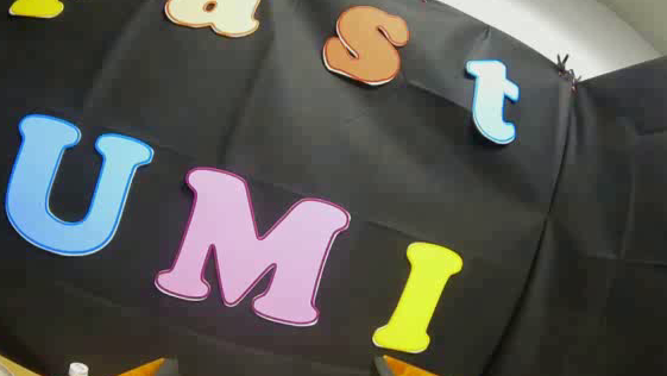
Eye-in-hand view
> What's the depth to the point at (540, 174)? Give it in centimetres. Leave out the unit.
99
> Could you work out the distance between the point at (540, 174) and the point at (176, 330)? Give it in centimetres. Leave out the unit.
102
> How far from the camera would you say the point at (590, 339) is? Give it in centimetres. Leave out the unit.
79
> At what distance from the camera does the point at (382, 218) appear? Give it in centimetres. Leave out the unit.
85
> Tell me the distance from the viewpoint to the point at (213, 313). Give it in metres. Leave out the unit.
0.72
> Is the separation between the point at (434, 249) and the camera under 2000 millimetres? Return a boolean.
True
